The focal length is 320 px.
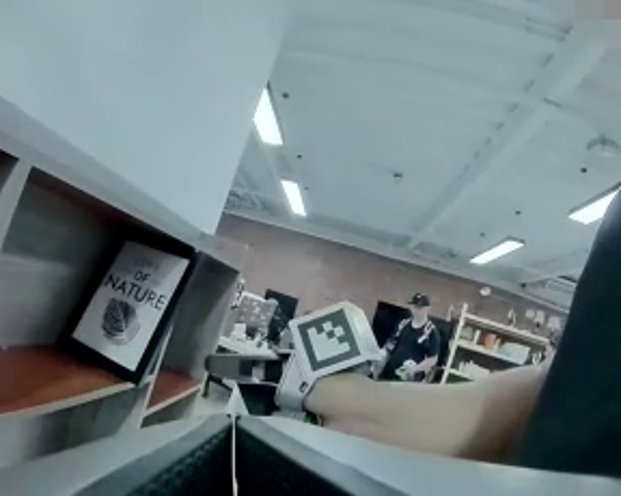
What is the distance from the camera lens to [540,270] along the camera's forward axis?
4.631 meters

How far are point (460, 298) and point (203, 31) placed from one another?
17.272 ft

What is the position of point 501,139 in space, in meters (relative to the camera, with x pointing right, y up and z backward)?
(1.471, 0.817, -2.360)

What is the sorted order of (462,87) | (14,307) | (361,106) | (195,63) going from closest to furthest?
(14,307) → (195,63) → (462,87) → (361,106)

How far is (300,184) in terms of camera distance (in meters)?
4.525

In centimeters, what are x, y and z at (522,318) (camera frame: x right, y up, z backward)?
(345.1, -108.0, -496.0)

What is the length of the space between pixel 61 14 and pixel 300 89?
2.598 m

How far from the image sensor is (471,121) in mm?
2438

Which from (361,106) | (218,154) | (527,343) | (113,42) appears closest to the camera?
(113,42)

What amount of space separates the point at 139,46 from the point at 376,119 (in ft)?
8.732

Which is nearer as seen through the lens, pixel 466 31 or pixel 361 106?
pixel 466 31

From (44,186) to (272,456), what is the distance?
34.7 cm

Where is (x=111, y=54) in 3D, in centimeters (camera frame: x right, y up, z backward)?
(-24.6, 25.8, -33.6)

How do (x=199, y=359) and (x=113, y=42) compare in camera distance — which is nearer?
(x=113, y=42)

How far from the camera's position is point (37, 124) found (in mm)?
255

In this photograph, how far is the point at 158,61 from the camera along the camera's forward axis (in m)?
0.433

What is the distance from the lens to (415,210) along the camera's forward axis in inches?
174.21

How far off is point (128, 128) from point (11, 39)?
0.213 m

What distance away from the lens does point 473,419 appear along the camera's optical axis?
30.2 centimetres

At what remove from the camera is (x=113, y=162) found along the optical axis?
400 millimetres

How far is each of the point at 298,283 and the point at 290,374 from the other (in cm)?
451.6

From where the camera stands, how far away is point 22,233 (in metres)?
0.278

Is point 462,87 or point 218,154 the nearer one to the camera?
point 218,154
